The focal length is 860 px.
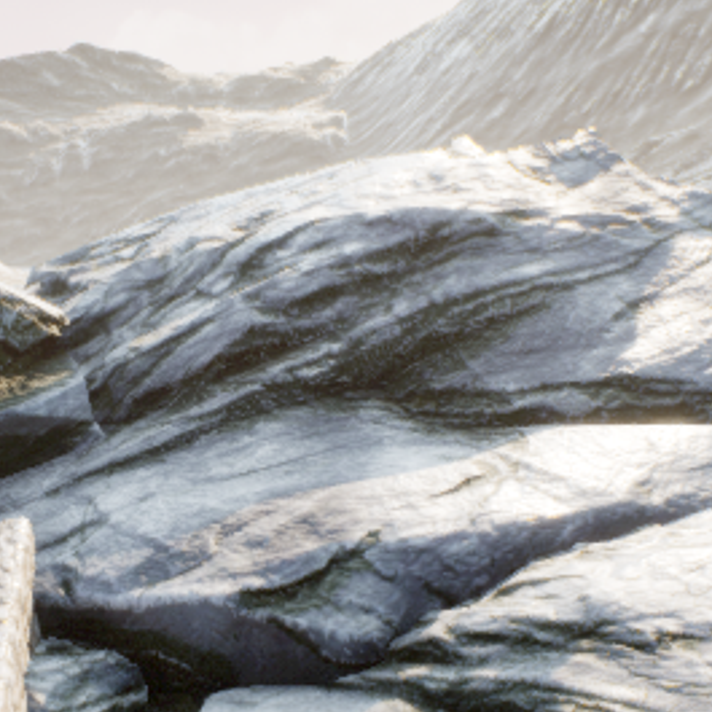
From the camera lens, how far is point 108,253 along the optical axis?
70.1 feet

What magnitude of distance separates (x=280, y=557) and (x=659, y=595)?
3.90 metres

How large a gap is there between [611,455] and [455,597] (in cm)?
326

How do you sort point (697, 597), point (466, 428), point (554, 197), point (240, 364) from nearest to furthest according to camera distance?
point (697, 597) → point (466, 428) → point (240, 364) → point (554, 197)

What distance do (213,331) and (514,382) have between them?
507cm

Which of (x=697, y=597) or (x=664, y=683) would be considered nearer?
(x=664, y=683)

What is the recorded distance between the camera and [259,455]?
12.9 meters

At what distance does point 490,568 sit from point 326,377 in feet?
17.8

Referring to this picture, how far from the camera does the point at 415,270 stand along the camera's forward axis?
16.3 m

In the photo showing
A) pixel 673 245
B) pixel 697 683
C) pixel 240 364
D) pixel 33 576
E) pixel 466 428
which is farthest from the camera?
pixel 673 245

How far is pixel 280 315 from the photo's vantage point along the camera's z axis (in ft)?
49.8

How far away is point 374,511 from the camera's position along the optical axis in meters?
10.8

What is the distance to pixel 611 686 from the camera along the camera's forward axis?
24.9 ft

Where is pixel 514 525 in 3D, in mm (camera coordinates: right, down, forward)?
(1735, 2012, 10427)

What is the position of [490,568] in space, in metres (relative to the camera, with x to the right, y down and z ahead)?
(1.42, 2.43, 10.02)

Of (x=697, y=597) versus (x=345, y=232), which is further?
(x=345, y=232)

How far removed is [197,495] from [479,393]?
4.86 meters

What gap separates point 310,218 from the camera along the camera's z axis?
17759 millimetres

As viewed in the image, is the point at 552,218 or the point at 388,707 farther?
the point at 552,218

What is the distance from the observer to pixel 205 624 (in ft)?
31.2

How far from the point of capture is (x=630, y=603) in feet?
27.2

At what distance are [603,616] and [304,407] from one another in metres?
6.88

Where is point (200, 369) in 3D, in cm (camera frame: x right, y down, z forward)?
(-274, 27, 1459)
